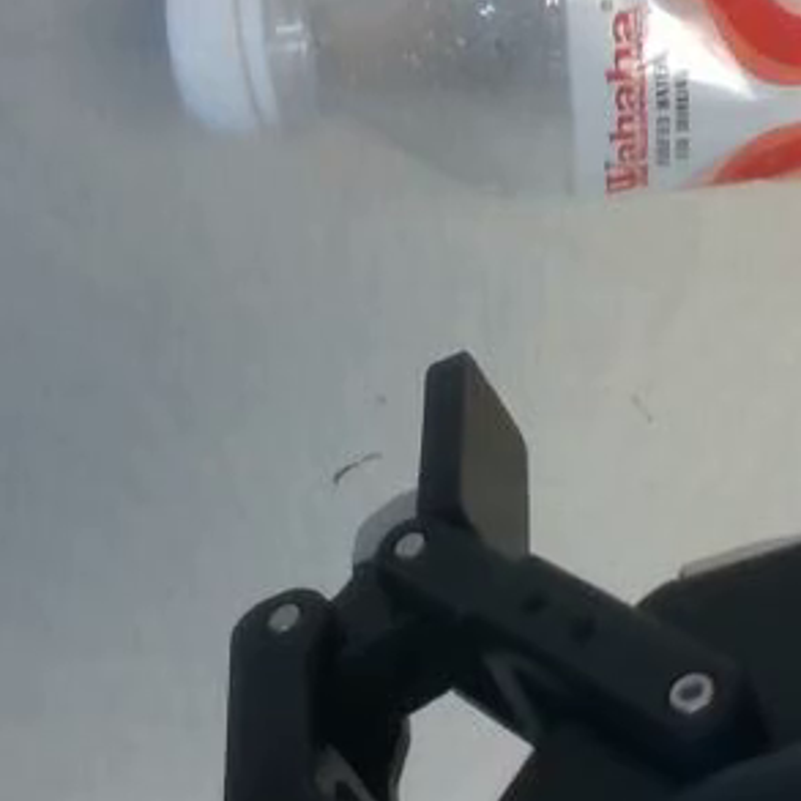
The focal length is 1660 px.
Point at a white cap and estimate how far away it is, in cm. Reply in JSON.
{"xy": [217, 31], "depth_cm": 30.5}
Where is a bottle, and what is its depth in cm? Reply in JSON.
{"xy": [550, 15], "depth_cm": 29.0}
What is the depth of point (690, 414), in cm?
43.8
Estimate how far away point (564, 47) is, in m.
0.292
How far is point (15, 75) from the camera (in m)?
0.355
